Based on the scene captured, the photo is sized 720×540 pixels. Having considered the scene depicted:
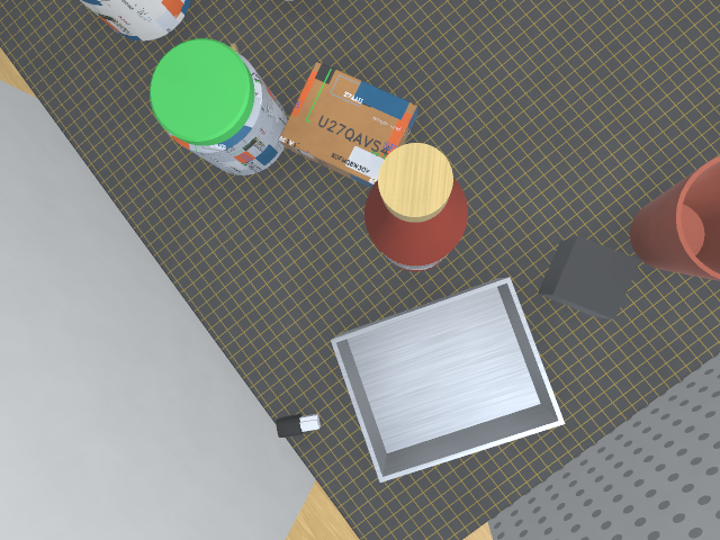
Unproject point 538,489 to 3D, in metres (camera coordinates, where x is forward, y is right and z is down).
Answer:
(1.004, 0.351, 0.433)

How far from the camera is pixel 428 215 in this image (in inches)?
8.07

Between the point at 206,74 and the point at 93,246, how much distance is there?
0.737m

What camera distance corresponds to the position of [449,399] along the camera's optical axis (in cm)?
42.3

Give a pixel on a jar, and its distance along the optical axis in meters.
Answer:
(217, 106), 0.351 meters

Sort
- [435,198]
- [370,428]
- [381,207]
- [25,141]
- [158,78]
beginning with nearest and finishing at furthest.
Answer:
[435,198]
[381,207]
[158,78]
[370,428]
[25,141]

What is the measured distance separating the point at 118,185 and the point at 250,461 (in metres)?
0.628

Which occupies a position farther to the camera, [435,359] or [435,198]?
[435,359]

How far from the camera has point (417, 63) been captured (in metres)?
0.438

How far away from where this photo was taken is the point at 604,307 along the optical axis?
37.0cm

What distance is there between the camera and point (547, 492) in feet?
3.195

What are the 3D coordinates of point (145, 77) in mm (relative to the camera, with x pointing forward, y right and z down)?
(465, -196, -176)

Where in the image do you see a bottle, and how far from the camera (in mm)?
(415,199), 204 mm

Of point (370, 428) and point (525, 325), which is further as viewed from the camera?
point (370, 428)

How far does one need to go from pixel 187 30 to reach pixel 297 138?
0.518 feet

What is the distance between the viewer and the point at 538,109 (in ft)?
1.397

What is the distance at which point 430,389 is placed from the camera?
1.394ft

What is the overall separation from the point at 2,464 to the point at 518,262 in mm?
534

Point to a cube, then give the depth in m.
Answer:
[588, 277], 0.372 m

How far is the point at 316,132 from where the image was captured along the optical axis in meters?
0.417

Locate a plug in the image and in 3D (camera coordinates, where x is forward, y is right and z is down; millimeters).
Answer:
(296, 424), at (424, -53, 129)
